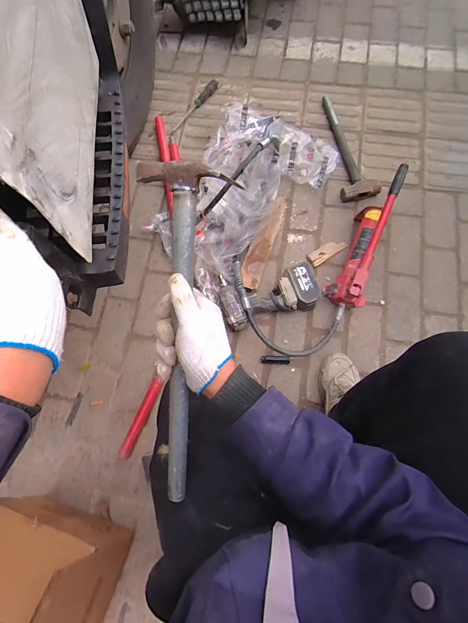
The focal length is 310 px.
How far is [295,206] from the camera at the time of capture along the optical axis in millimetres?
976

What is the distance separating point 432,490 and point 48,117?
56.6cm

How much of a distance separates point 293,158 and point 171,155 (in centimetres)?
40.2

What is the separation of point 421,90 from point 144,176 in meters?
1.27

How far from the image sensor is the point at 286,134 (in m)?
1.00

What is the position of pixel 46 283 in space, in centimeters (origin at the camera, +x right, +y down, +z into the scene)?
(-15.2, -2.2, 25.3)

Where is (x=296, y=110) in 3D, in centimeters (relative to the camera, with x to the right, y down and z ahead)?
(21.9, -70.8, 109.7)

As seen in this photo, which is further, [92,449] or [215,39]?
[215,39]

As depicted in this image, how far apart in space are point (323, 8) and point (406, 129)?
0.60 metres

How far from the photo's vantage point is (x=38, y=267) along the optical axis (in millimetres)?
261

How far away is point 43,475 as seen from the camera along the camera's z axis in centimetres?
79.5

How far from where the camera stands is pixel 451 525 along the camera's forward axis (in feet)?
0.97

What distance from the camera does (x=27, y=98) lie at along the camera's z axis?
0.31 meters

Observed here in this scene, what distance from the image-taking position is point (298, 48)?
116.5cm

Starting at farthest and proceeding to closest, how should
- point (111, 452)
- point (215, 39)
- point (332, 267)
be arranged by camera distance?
point (215, 39) → point (332, 267) → point (111, 452)

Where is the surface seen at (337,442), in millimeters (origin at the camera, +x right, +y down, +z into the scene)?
(117, 149, 354)

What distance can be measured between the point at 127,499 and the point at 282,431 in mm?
628

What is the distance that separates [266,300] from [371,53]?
1.07 meters

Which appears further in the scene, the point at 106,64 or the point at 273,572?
the point at 106,64

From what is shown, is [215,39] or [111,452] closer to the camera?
[111,452]

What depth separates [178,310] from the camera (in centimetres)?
35.6

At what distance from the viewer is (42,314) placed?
0.759ft

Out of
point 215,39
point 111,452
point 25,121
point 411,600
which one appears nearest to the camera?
point 411,600
